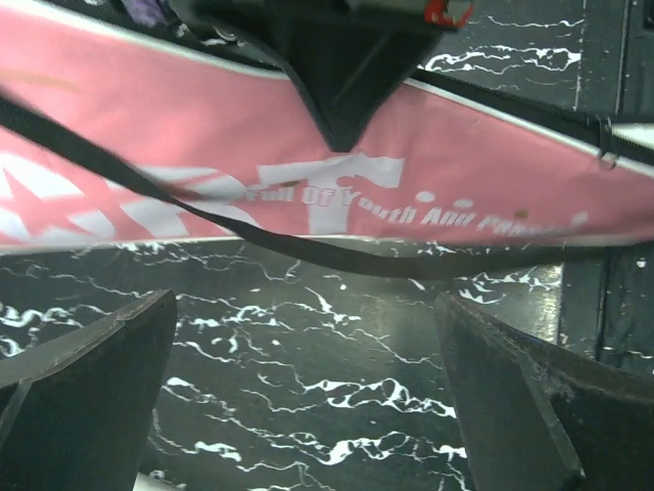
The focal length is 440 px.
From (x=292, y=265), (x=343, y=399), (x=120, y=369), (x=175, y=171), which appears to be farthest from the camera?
(x=292, y=265)

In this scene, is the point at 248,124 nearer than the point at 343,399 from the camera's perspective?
Yes

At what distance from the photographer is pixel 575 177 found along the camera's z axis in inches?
9.58

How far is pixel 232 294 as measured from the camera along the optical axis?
1.566 feet

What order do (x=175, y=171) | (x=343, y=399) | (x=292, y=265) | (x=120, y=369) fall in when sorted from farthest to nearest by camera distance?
(x=292, y=265) → (x=343, y=399) → (x=175, y=171) → (x=120, y=369)

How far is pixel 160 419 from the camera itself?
0.472 m

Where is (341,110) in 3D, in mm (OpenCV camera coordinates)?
(7, -61, 202)

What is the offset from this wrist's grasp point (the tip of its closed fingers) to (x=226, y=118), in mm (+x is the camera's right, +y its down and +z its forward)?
(-40, -80, 62)

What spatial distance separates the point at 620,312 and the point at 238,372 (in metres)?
0.361

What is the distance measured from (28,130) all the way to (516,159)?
24.8 cm

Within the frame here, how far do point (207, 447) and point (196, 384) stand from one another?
0.066 metres

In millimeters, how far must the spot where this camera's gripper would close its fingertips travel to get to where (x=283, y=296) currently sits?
318

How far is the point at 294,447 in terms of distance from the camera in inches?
17.01

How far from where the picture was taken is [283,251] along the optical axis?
0.469 m

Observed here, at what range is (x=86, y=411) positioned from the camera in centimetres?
9.0

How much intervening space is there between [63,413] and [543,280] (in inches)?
15.97

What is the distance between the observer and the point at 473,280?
419mm

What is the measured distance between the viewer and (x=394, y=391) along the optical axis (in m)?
0.419

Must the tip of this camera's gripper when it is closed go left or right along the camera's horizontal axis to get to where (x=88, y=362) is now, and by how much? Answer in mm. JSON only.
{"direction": "left", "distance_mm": 42}

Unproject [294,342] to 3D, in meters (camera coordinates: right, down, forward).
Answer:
(-0.033, 0.099, 0.451)

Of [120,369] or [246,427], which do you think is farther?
[246,427]

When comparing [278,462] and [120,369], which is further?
[278,462]

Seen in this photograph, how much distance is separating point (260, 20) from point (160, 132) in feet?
0.305

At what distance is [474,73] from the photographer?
1.490 feet

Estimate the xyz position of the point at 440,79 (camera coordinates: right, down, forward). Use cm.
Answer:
(5.3, -7.8, 21.1)

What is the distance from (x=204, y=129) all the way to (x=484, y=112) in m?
0.136

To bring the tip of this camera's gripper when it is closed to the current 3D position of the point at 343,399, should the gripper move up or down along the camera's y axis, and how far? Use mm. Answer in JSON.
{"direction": "down", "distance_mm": 130}
